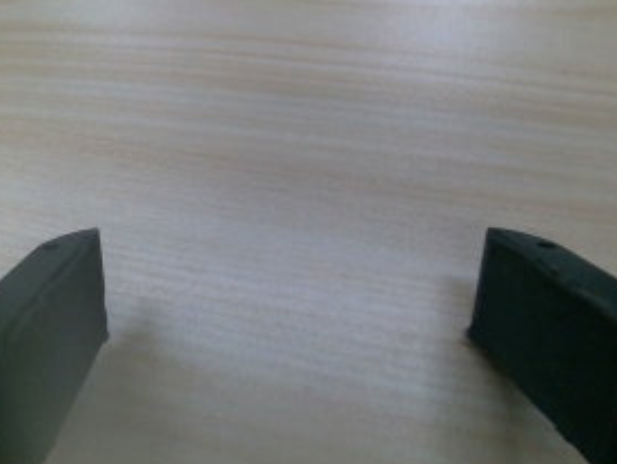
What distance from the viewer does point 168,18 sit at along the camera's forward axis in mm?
149

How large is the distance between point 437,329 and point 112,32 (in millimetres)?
128

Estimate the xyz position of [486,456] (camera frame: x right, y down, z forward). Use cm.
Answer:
(3.5, 4.5, 10.2)

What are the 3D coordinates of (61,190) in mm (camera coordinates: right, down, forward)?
(-66, -11, 121)

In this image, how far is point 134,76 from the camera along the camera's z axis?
0.138 meters

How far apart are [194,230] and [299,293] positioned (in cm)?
3.0

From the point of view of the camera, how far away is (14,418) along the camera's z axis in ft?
0.194

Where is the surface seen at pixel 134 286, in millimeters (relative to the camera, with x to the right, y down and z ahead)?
(-42, 13, 112)

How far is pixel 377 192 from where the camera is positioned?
4.95 inches

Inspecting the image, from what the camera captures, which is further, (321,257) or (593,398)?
(321,257)

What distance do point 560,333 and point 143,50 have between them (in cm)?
13.0

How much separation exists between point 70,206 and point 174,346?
1.87 inches

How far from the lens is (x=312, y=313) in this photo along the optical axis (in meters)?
0.112

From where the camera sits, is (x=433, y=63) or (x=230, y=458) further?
(x=433, y=63)

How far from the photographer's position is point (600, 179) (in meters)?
0.131

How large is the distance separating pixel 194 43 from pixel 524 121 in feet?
0.317

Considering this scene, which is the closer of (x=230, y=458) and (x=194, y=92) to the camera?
(x=230, y=458)

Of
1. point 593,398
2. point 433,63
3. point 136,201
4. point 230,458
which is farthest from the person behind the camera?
point 433,63

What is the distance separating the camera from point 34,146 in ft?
0.416

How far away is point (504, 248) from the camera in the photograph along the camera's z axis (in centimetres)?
8.7

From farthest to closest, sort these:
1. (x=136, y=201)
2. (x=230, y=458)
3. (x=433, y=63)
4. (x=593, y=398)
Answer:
(x=433, y=63) > (x=136, y=201) > (x=230, y=458) > (x=593, y=398)

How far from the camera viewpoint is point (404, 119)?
0.446ft
